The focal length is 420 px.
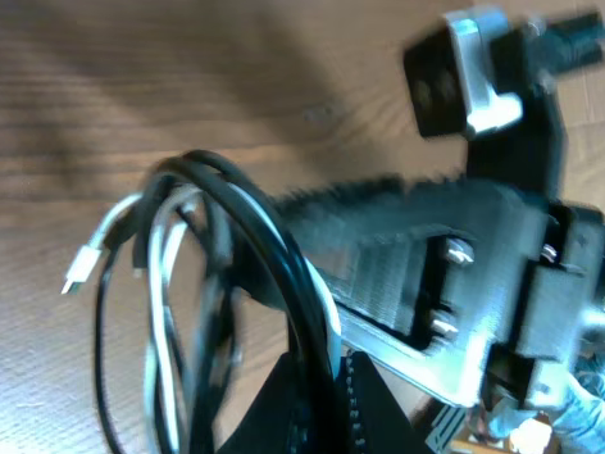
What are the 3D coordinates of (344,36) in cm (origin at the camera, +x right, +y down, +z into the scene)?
(5.0, -22.7, 49.4)

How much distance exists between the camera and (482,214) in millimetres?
111

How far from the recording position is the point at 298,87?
43.5 cm

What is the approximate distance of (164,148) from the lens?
0.33 meters

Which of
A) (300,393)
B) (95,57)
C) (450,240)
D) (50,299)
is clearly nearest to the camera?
(300,393)

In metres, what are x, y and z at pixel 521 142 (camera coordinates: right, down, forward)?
(0.080, -0.031, 0.148)

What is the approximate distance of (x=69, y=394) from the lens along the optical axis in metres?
0.27

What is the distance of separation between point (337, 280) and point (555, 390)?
0.07m

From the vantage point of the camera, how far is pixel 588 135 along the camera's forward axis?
0.73 meters

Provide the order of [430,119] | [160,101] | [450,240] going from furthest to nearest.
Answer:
[160,101] > [430,119] > [450,240]

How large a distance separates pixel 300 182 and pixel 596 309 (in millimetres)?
315

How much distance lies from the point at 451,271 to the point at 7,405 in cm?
27.1

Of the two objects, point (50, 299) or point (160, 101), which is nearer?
point (50, 299)

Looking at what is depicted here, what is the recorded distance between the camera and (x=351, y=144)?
0.49 m

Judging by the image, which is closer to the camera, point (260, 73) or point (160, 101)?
point (160, 101)

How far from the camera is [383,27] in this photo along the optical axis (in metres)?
0.56

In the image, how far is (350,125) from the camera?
0.49 meters

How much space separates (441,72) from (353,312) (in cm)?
9.5

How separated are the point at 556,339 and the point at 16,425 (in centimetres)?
29.3

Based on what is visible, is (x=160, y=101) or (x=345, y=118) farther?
(x=345, y=118)

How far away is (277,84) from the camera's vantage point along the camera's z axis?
1.361ft

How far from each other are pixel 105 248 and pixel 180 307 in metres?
0.08

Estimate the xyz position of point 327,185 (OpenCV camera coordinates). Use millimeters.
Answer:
(28, -46, 458)
